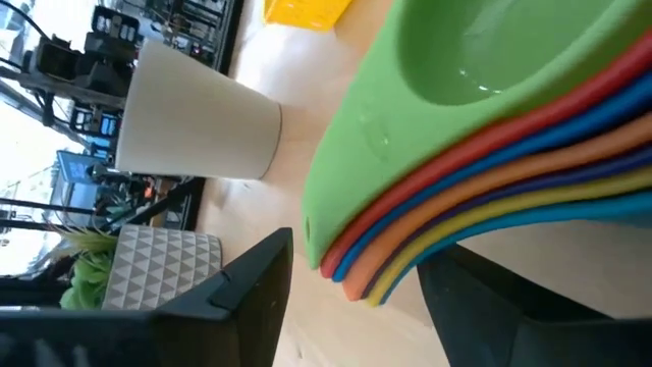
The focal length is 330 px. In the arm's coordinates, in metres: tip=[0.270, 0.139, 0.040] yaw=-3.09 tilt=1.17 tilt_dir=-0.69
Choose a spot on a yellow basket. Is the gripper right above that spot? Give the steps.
Yellow basket: at (313, 14)
Going straight down, the gripper lands at: (468, 248)
Offset right in the image ≈ -0.100 m
Offset up in the image ≈ 0.193 m
Image right, in the arm's axes = (cos(yaw), sin(yaw)) = (cos(-3.09), sin(-3.09)) = (-0.999, -0.052)
Image up, in the arm's axes = (-sin(yaw), cos(yaw)) = (0.052, -0.999)
Move = offset right × image right + offset up × image up = -0.100 × (-0.999, -0.052) + 0.193 × (0.052, -0.999) = (0.110, -0.188) m
Target = tip + move = (0.270, 0.139) + (0.110, -0.188) = (0.380, -0.049) m
Distance to move = √(0.110² + (-0.188)²) = 0.218 m
Lined up (within 0.02 m)? 0.218 ≥ 0.02, so no
